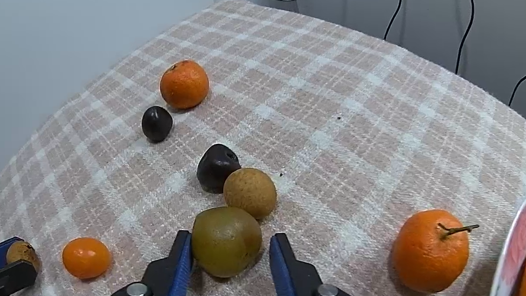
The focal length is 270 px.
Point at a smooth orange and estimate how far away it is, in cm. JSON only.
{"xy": [88, 257], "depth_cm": 12.5}
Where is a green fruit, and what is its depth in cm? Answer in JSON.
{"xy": [227, 238], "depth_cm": 10.8}
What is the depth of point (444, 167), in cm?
12.5
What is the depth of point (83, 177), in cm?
18.5
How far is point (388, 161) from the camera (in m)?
0.14
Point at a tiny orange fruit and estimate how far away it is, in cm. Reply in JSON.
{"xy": [184, 85], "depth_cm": 18.6}
